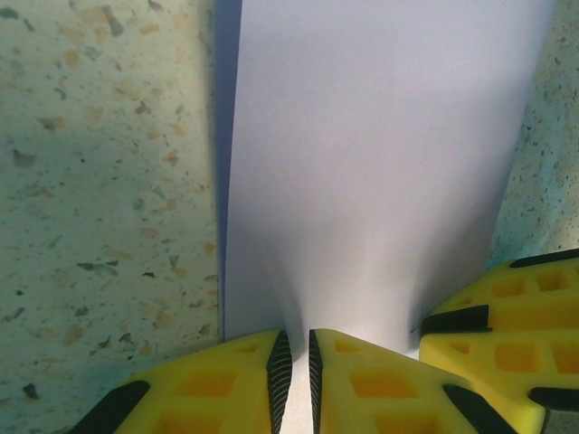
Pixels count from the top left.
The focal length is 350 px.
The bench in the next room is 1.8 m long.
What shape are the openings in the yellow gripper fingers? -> Mostly rounded rectangles
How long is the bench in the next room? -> The bench in the next room is 1.8 m long.
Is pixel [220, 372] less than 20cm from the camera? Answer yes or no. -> Yes
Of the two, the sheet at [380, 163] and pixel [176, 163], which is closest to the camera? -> Pixel [176, 163]
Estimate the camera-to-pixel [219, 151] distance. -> 7.3cm
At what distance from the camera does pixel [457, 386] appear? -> 6.2cm
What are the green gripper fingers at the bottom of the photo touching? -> The gripper fingers are yellow, not green, and their black tips are at the pale sheet.
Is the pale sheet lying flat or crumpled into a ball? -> It is lying mostly flat on the surface.
